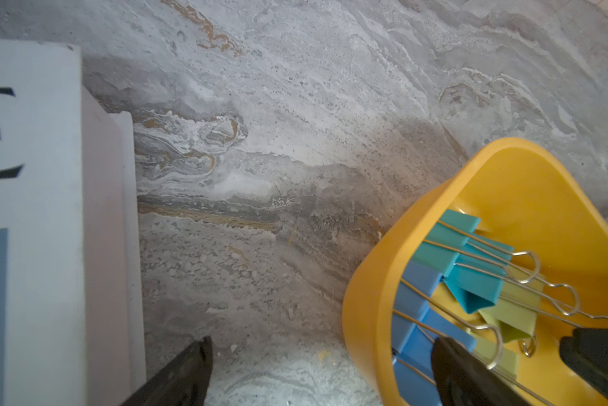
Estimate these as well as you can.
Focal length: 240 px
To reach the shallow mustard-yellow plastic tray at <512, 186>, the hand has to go right.
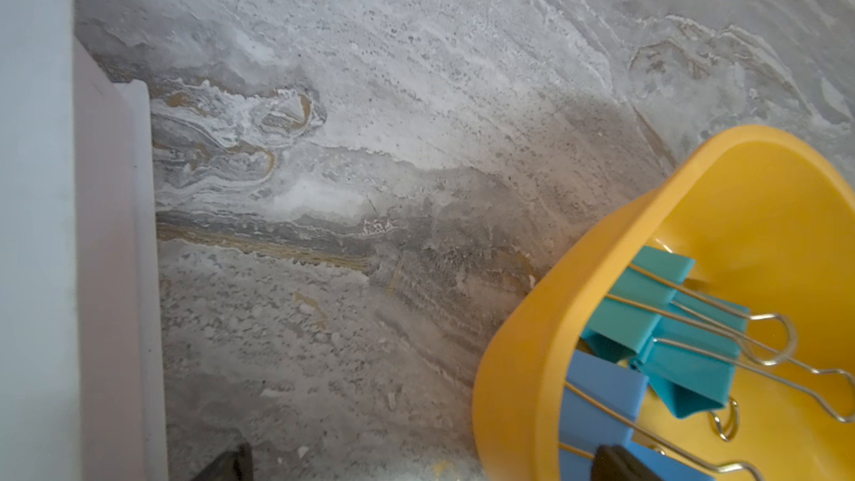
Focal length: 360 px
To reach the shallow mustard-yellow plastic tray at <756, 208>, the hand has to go right.
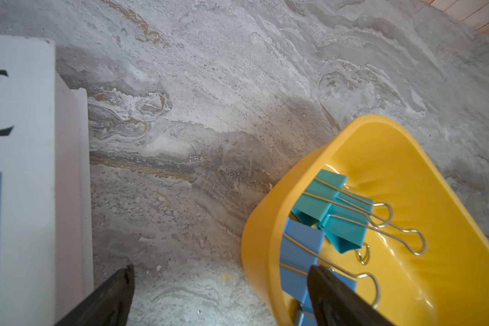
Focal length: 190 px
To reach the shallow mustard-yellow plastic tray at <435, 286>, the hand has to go right.
